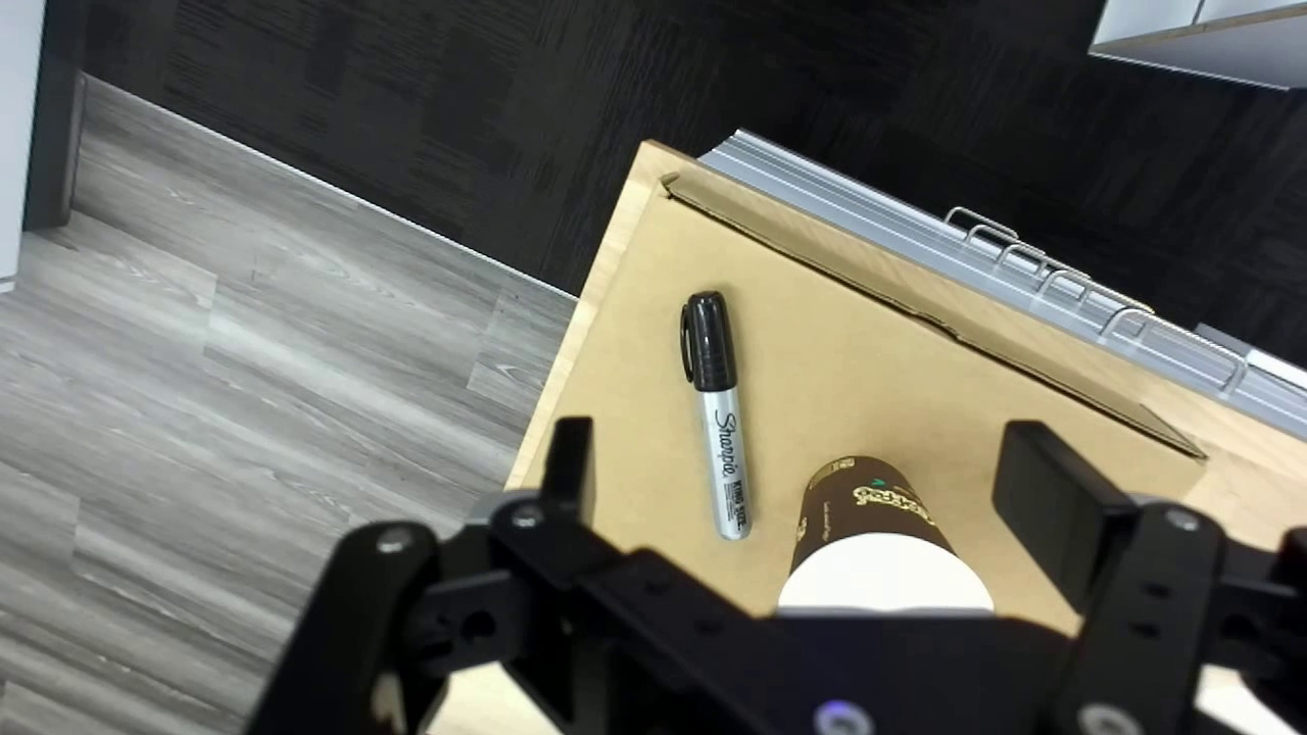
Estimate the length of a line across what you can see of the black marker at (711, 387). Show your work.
Physical size ≈ 13.8 cm
Endpoints: (699, 293), (732, 539)
Apparent size = √((732 − 699)² + (539 − 293)²) = 248 px
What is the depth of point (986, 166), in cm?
124.9
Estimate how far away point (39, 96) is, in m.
1.349
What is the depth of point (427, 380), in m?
1.521
